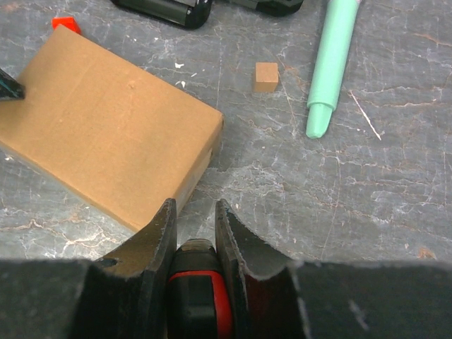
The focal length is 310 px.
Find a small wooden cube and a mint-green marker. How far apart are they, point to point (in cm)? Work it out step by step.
Small wooden cube: at (267, 76), depth ≈ 34.3 cm
Mint-green marker: at (330, 64), depth ≈ 34.1 cm
Offset in the image plane ≈ 7.2 cm
Depth offset = 34.3 - 34.1 = 0.2 cm
Distance = √(offset in the image plane² + depth offset²) = √(7.2² + 0.2²) = 7.2 cm
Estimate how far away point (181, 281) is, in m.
0.09
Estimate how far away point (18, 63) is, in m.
0.37
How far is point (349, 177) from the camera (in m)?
0.35
